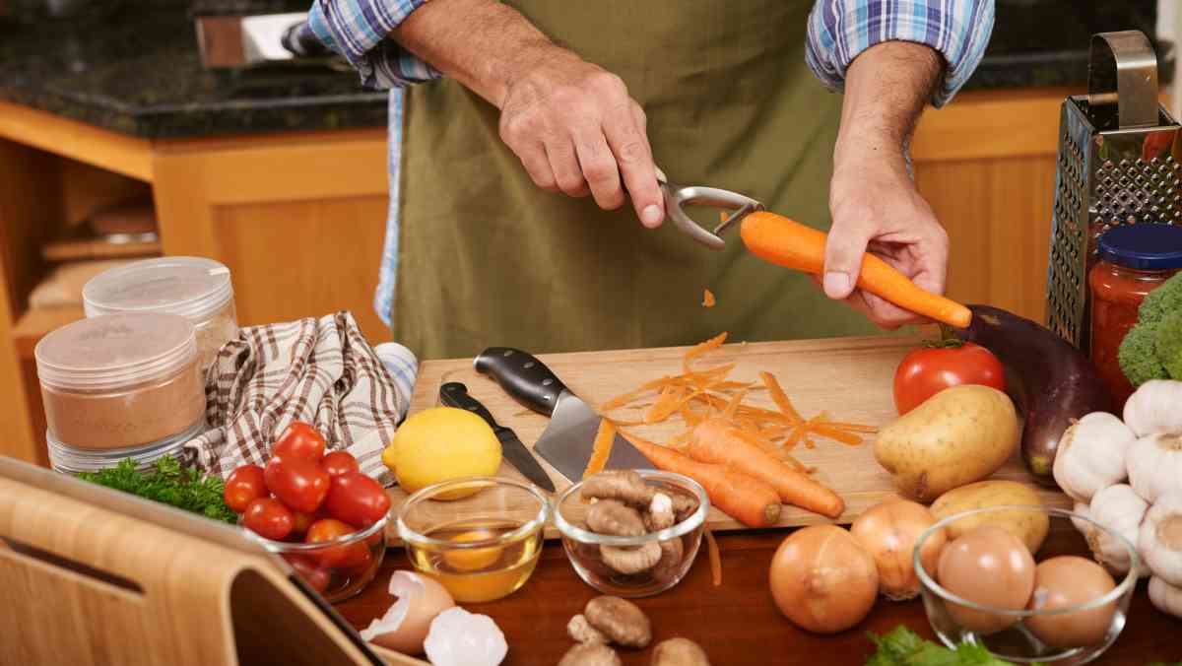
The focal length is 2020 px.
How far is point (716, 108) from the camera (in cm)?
202.8
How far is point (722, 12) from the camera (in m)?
2.00
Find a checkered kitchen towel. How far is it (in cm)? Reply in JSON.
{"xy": [302, 393], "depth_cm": 169.5}
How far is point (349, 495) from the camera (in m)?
1.49
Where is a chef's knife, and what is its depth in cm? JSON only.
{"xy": [560, 411], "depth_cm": 171.0}
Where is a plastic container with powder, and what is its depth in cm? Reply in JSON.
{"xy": [120, 381], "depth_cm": 157.7}
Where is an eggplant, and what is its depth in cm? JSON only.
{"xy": [1039, 381], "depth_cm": 157.6}
